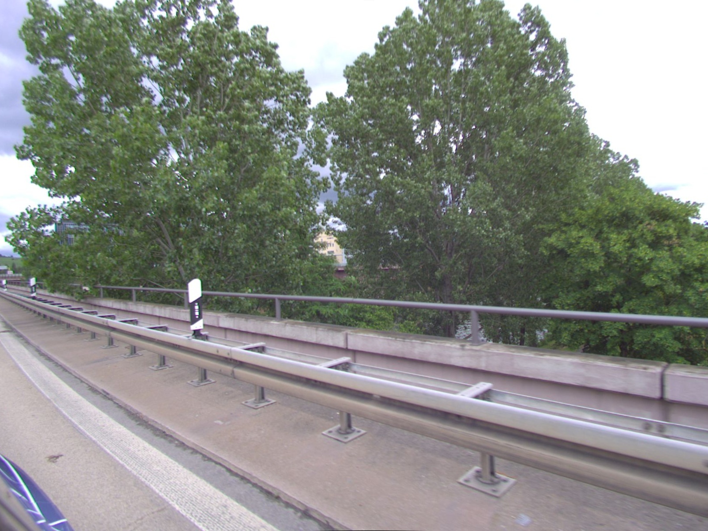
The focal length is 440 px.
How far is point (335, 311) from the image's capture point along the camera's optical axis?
1814 cm

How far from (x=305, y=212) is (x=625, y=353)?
16435 mm

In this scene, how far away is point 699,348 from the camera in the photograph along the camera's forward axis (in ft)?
56.9

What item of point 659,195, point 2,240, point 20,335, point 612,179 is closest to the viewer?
point 20,335

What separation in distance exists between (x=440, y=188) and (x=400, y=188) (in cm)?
273

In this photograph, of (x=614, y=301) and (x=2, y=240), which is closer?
(x=2, y=240)

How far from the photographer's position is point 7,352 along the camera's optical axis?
8.86 meters

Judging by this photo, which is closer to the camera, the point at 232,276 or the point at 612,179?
the point at 232,276

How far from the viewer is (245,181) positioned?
15.2m

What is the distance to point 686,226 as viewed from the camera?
19421 millimetres

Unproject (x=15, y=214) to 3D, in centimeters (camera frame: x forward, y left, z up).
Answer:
(1279, 949, 139)

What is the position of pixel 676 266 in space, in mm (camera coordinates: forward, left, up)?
(16373, -12315, -33)

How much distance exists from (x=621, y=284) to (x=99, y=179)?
1992cm

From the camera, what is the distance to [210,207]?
11.9m

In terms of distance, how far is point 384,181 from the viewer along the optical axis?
21.9 metres

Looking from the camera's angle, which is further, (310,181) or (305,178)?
(310,181)

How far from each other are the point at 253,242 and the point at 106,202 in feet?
13.5

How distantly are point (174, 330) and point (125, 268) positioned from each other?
27.9 ft

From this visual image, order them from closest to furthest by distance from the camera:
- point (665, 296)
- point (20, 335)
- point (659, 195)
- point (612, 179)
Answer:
point (20, 335)
point (659, 195)
point (665, 296)
point (612, 179)

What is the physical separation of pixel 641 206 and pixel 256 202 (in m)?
15.9

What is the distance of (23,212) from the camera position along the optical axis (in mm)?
12908

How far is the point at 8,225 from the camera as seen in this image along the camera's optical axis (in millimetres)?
12721

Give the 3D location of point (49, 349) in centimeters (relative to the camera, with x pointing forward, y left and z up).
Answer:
(874, 584, -157)
